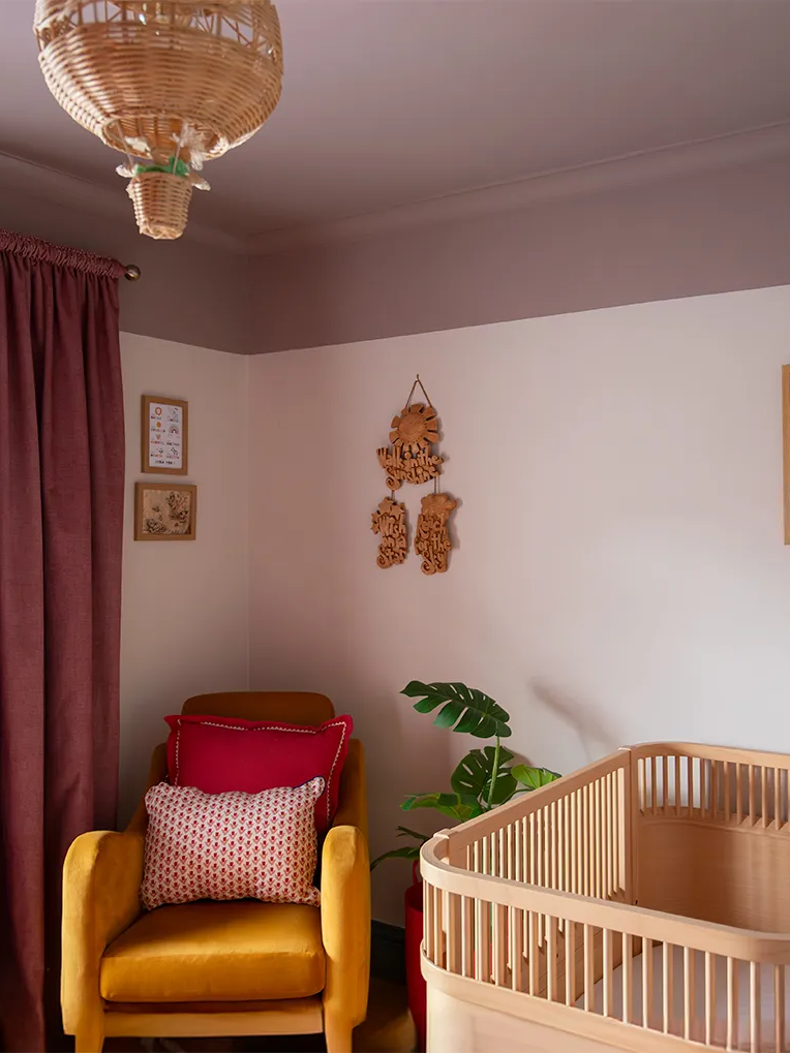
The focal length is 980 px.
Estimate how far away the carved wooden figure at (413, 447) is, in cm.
324.0
